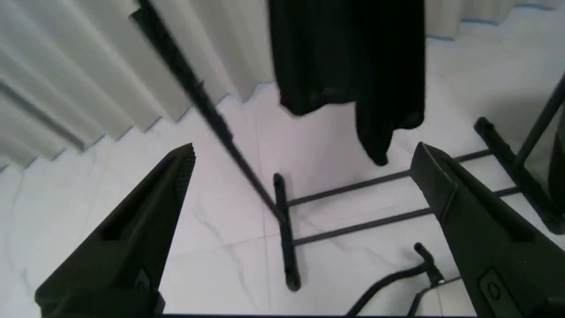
Check whether the distance from the camera to the surface at x=549, y=16 is below 200 cm.
[A] Yes
[B] No
Answer:
A
What depth does the camera see the surface at x=347, y=174 at?
[A] 98.5 cm
[B] 151.6 cm
Answer:
A
Work out which of the surface at x=165, y=49 and the surface at x=177, y=248 is closer to the camera.
[A] the surface at x=165, y=49
[B] the surface at x=177, y=248
Answer:
A
